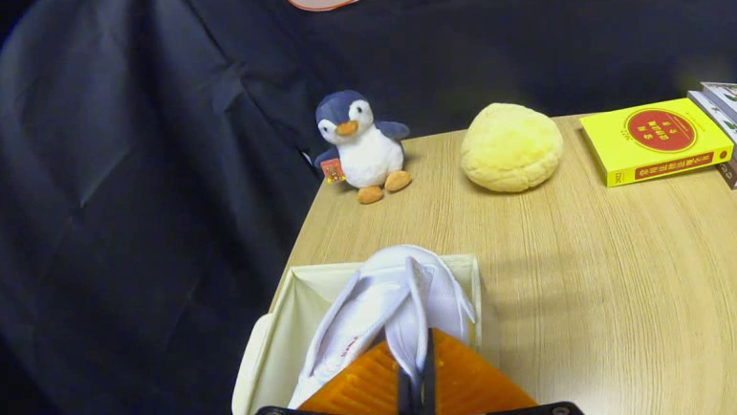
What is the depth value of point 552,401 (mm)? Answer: ~233mm
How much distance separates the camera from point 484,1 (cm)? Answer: ~44.4cm
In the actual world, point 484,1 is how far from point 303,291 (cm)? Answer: ~62.9cm
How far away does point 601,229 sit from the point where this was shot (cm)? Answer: ~34.6cm
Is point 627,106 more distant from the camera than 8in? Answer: yes
